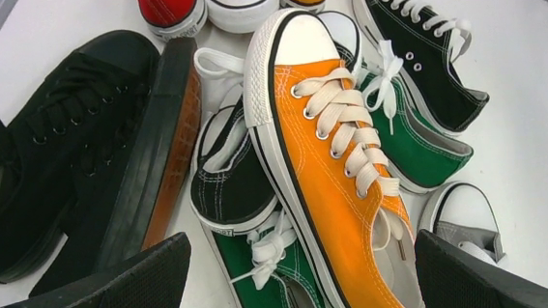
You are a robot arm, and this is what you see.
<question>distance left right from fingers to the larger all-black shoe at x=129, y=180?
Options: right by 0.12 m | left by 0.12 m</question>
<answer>left by 0.12 m</answer>
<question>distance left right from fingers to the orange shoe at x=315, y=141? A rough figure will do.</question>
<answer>Right by 0.01 m</answer>
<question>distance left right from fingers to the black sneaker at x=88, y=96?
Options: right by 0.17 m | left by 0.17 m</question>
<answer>left by 0.17 m</answer>
